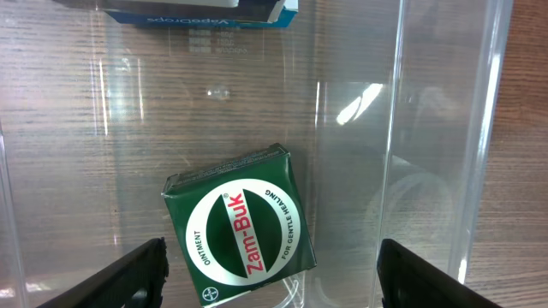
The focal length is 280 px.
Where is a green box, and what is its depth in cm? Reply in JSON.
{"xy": [233, 201], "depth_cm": 12.2}
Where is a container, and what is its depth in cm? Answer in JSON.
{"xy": [135, 103], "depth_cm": 14.3}
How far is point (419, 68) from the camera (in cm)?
17.1
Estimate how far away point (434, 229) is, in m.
0.194
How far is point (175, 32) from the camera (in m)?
0.140
